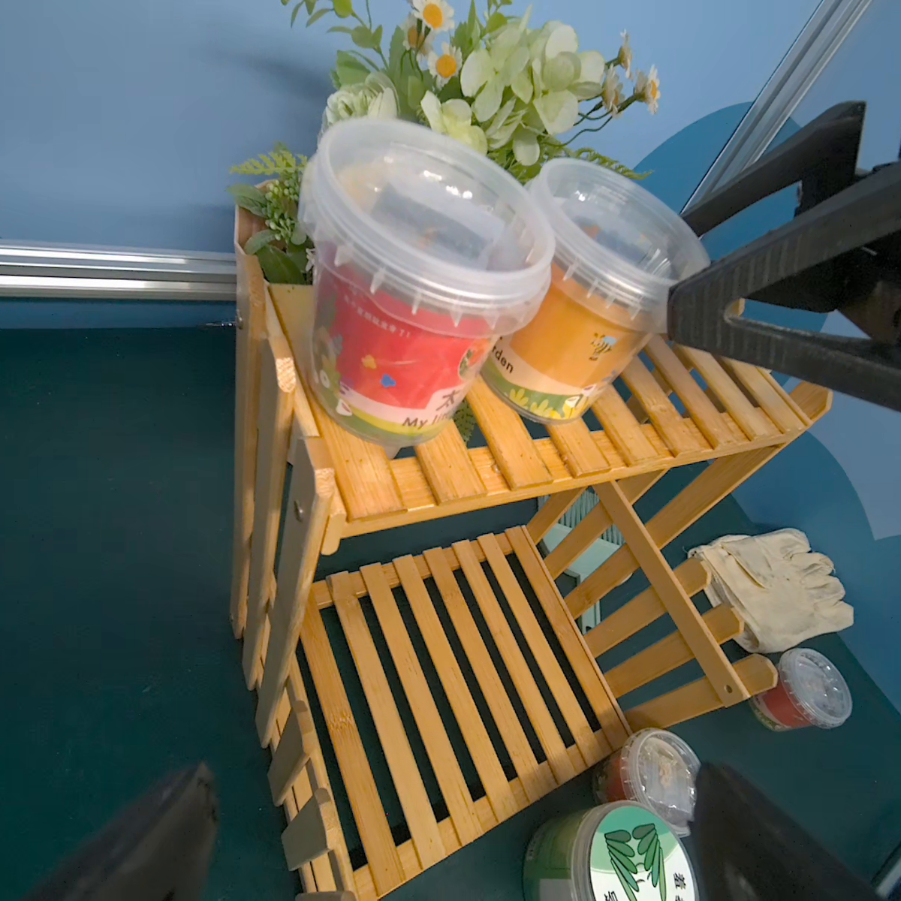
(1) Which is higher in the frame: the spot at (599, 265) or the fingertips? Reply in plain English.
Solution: In the frame, the spot at (599, 265) appears higher than the fingertips.
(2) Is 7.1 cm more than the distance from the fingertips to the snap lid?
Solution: no
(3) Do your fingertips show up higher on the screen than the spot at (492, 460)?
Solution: No.
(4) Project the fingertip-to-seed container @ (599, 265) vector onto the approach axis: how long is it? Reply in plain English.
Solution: Looks like 10.0 cm.
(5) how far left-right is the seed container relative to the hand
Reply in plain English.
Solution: I'd say 4.4 cm to the right.
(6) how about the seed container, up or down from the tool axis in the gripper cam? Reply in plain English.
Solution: That's a move up.
